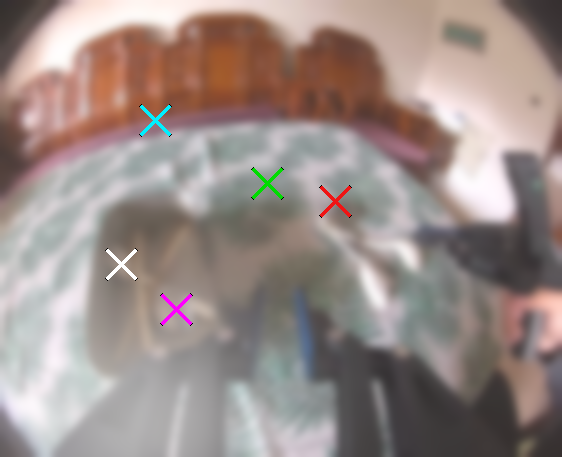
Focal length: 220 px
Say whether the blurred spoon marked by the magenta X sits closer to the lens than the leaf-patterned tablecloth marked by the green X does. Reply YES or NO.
YES
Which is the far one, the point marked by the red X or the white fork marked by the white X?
point marked by the red X
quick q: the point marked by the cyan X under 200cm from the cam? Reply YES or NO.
YES
